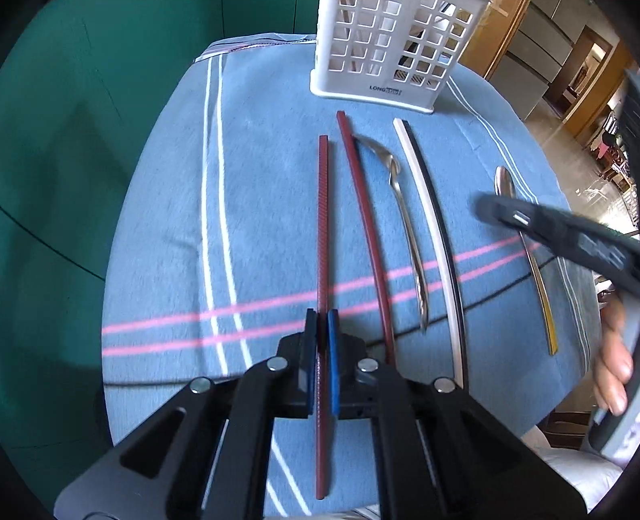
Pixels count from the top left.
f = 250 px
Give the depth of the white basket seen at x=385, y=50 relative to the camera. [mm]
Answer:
155 mm
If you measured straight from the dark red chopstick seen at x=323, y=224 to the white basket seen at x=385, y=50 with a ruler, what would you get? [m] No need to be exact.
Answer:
0.17 m
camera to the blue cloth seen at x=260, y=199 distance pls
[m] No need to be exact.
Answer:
0.16 m
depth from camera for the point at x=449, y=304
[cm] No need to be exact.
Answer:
14 cm
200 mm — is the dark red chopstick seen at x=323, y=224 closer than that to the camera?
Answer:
yes
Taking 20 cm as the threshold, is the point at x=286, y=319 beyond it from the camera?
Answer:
no
